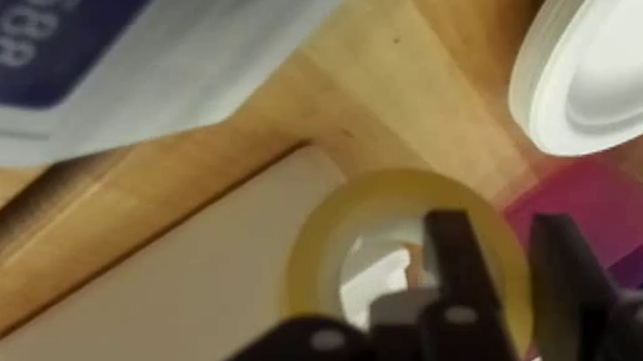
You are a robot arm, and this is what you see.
### How far away does the surface at column 448, row 211 sit from the point where this was shot?
0.165 m.

### How far back from the lens is the surface at column 135, row 307?
0.228 m.

### What distance separates the surface at column 69, row 300 from the camera?
0.232 m.

### How far back from the lens is the surface at column 345, row 260?
0.174 m.

### Depth ordering question: the surface at column 139, row 33 in front of the surface at column 1, row 192 relative to the camera? True or false?
True.

### How far from the camera would you say the surface at column 626, row 100 is?
0.308 m.

